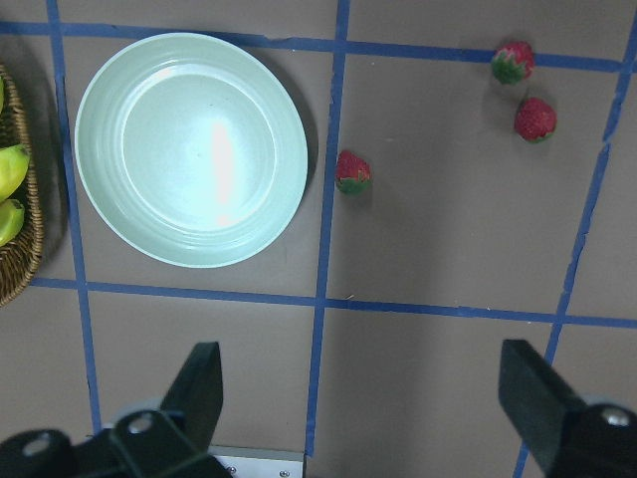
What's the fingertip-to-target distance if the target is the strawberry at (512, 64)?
I'd put it at 29.4 centimetres.
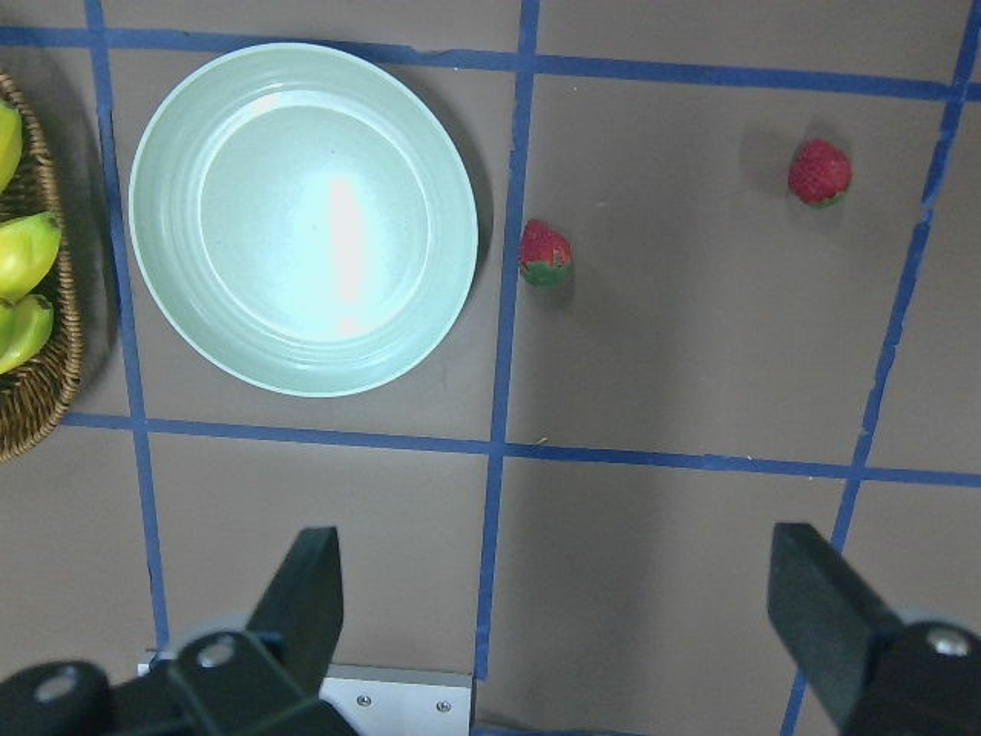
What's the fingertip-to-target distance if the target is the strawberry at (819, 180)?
I'd put it at 30.4 centimetres.
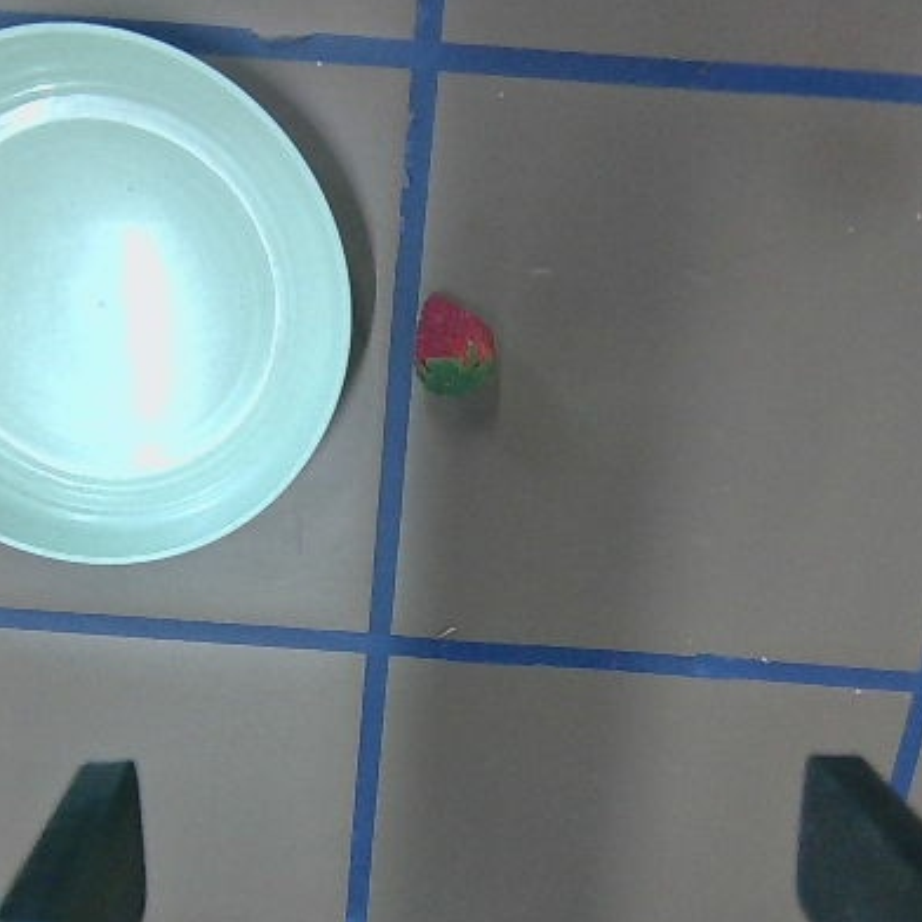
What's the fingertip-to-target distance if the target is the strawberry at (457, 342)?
I'd put it at 26.4 centimetres.
